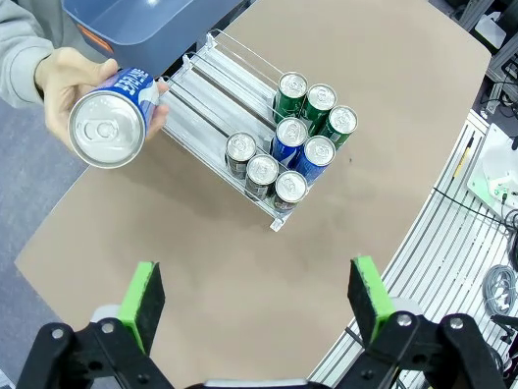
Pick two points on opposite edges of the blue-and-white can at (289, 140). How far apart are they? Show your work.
Real span ≈ 4.6 cm
Edges: (276, 132), (300, 148)
Span in the image = √((300 − 276)² + (148 − 132)²) = 29 px
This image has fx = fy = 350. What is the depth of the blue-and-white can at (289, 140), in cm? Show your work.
Depth = focal length × real span / span in the image = 350 × 4.6 / 29 = 55.5 cm
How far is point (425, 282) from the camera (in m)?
0.764
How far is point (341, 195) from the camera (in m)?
0.686
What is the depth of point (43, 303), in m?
1.328
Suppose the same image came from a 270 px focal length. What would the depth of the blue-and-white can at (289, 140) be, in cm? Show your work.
Depth = focal length × real span / span in the image = 270 × 4.6 / 29 = 42.8 cm
